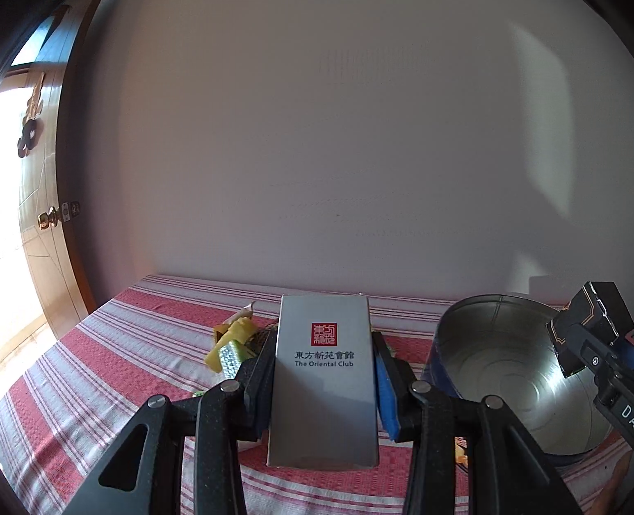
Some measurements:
- Can you tell how far the silver box is from the camera?
- 8 cm
- Give a pixel on the round metal tin, and its distance along the optical axis in centimetres.
- [509, 372], 22 cm
